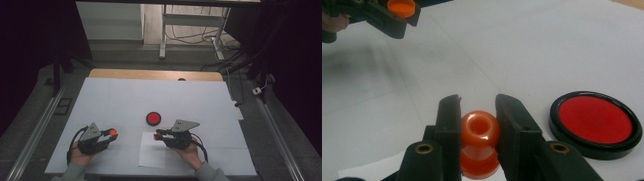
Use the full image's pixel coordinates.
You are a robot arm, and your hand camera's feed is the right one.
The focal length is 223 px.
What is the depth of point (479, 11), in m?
0.41
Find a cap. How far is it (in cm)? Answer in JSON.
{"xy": [400, 7], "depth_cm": 21.7}
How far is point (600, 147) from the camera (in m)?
0.17
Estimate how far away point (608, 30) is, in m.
0.32
